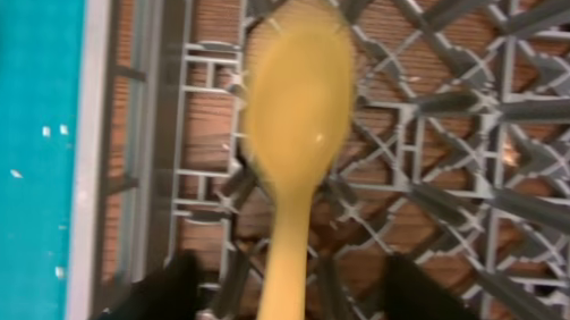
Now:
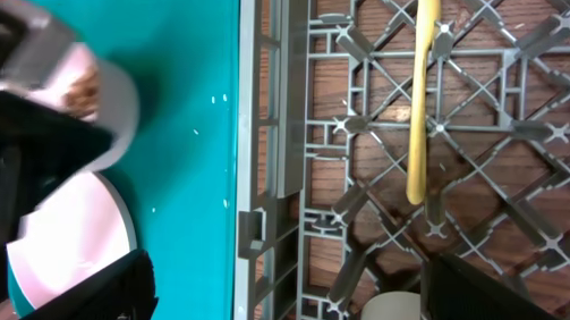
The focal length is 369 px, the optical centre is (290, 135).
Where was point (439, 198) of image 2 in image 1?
[331, 264]
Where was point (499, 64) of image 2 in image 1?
[395, 117]
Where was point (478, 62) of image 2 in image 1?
[374, 113]
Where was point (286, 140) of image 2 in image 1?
[148, 200]
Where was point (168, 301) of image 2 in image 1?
out of view
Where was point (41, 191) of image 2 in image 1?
out of view
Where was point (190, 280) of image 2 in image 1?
out of view
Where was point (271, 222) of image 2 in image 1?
out of view
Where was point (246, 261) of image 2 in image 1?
out of view
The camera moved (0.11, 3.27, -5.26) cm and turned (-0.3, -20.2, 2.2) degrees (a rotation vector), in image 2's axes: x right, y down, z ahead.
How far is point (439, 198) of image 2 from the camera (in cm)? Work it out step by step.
In image 1: (331, 264)
Lens distortion: small
With the camera's turn undone = (331, 264) rotated by (0.3, 20.2, -2.2) degrees = (480, 272)
Disparity in y = 272 − 198 = 74 px
Pixels from centre = 272 − 135 = 137 px
Depth = (focal length × move down − pixels from centre × move ahead) / disparity = (369 × 3.27 − 137 × (-5.26)) / 74 = (1206.63 − (-720.62)) / 74 = 1927.25 / 74 = 26.0 cm
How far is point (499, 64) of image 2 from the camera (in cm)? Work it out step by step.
In image 1: (395, 117)
Lens distortion: small
With the camera's turn undone = (395, 117) rotated by (0.3, 20.2, -2.2) degrees = (558, 104)
Disparity in x = 558 − 499 = 59 px
Pixels from centre = 558 − 290 = 268 px
Depth = (focal length × move right − pixels from centre × move ahead) / disparity = (369 × 0.11 − 268 × (-5.26)) / 59 = (40.59 − (-1409.68)) / 59 = 1450.27 / 59 = 24.6 cm
